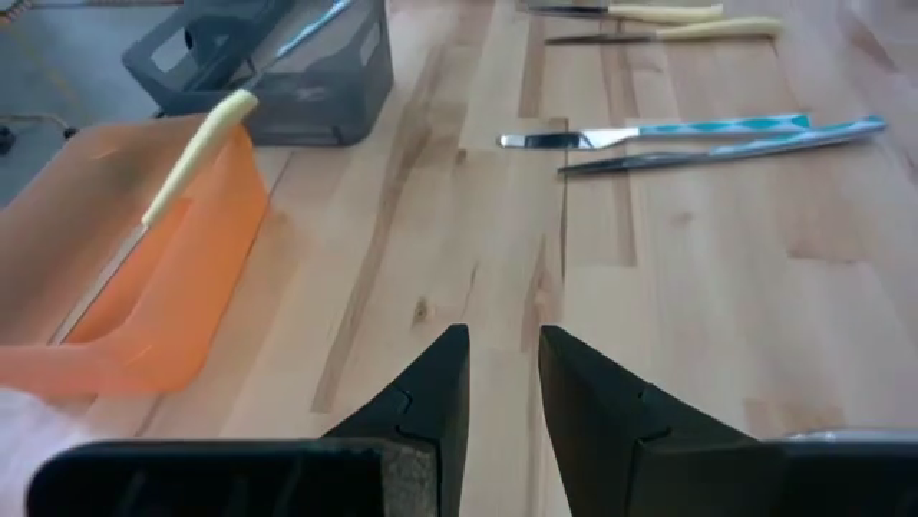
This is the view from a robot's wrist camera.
How would the gripper need to translate, in its own coordinates, for its tips to touch the knife at (776, 124) (cm)? Leave out the unit. Use signs: + is right and up and forward.
Answer:
22.3, 3.6, 26.2
Where does the blade at (594, 138) sit relative to the end effector, in its frame, along all three axes (cm)? Leave out the unit. Count right and up and forward as positive.
Answer:
9.2, 2.3, 28.0
